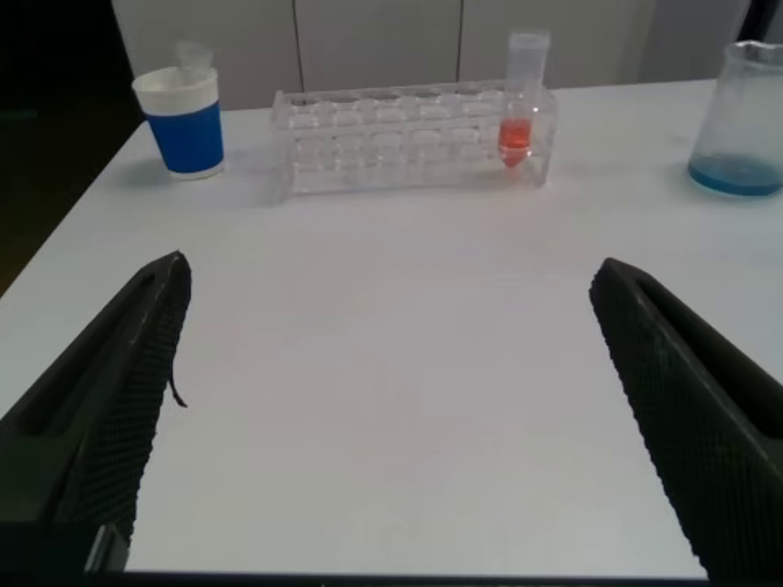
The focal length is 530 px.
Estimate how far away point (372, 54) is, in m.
1.30
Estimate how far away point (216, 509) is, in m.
0.25
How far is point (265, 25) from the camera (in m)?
1.22
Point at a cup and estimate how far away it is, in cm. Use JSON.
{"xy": [178, 103], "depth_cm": 46.8}
